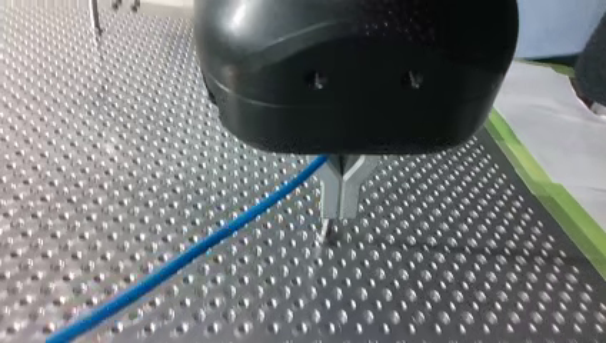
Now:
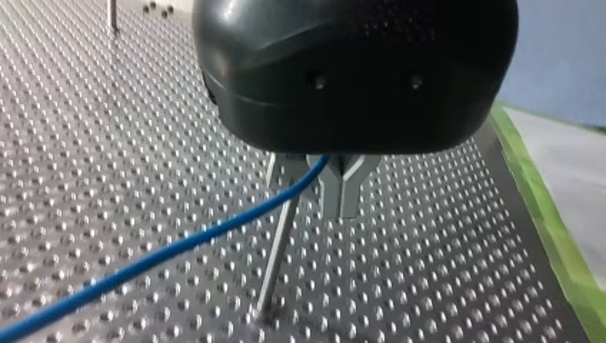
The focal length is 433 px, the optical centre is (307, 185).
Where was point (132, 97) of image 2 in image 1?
[146, 91]
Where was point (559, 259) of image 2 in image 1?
[521, 169]
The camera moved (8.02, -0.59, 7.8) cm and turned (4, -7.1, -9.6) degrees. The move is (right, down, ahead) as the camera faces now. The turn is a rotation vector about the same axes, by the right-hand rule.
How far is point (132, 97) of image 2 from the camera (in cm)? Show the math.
Same point in image 1: (146, 91)
Lens distortion: small
Corrected for the turn = (146, 91) rotated by (-4, 7.1, 9.6) degrees = (221, 105)
Shift in x = 221 − 132 = 89 px
Pixels from centre = 221 − 307 = -86 px
Depth = (focal length × move right − pixels from centre × move ahead) ÷ shift = (433 × 8.02 − (-86) × 7.8) ÷ 89 = (3472.66 − (-670.8)) ÷ 89 = 4143.46 ÷ 89 = 46.6 cm
